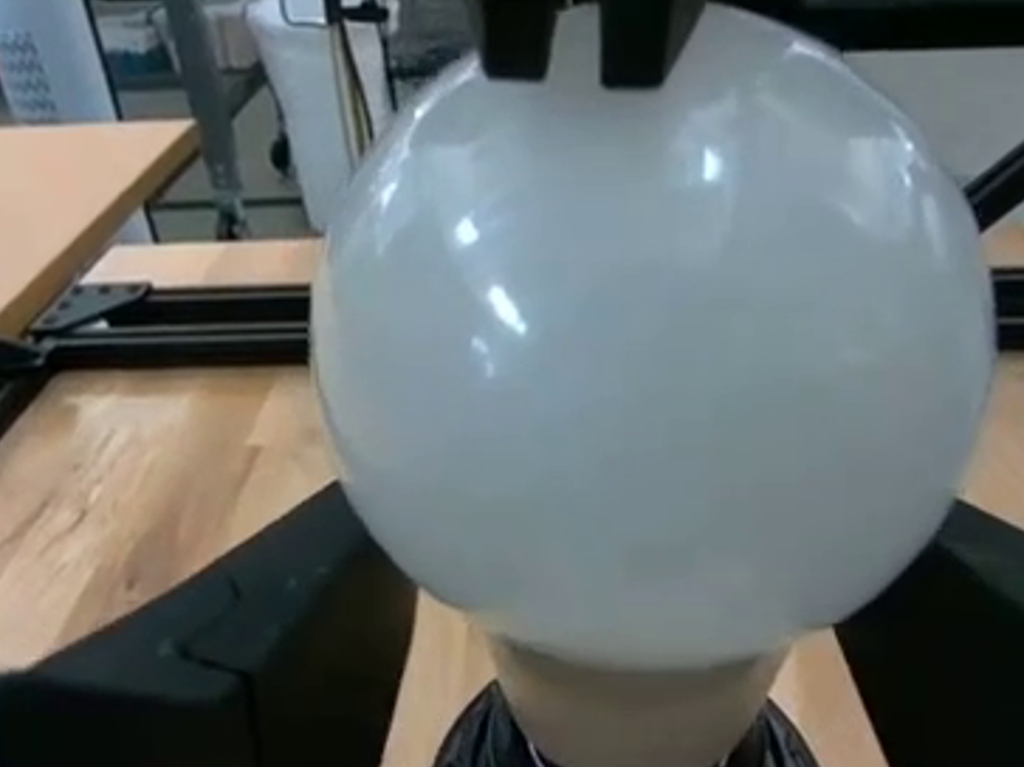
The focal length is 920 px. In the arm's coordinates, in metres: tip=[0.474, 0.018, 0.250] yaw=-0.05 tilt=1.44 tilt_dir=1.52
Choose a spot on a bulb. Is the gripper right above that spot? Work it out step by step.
Bulb: pixel (655, 320)
Going straight down, the gripper lands: below the picture
Gap right in the picture ≈ -0.002 m
Gap up in the picture ≈ -0.043 m, after correcting for the viewing angle (in raw pixels, the point is above the landing spot)
Picture right, in the arm's axes = (cos(yaw), sin(yaw)) = (cos(-0.05), sin(-0.05)) = (0.999, -0.050)
Picture up, in the arm's axes = (-sin(yaw), cos(yaw)) = (0.050, 0.999)
Move = gap right * picture right + gap up * picture up = -0.002 * (0.999, -0.050) + (-0.043) * (0.050, 0.999) = (-0.004, -0.043) m
Goal = tip + move = (0.474, 0.018) + (-0.004, -0.043) = (0.470, -0.025) m
Distance to move = sqrt((-0.004)^2 + (-0.043)^2) = 0.043 m
Lined up (within 0.02 m)? 0.043 >= 0.02, so no
